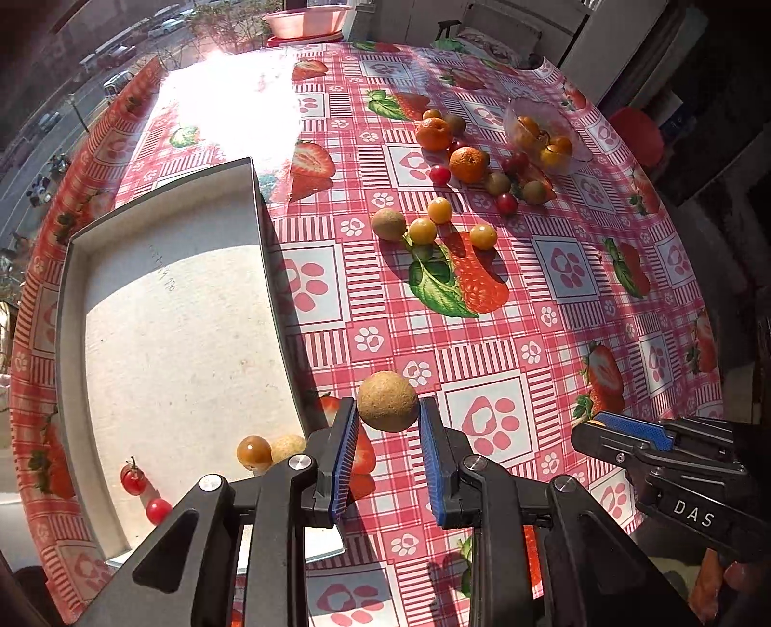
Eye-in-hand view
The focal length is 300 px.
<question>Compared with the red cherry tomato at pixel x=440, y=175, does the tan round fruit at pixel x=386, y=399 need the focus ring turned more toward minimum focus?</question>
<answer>Yes.</answer>
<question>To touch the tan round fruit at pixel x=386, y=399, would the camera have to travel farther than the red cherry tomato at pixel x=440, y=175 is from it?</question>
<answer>No.</answer>
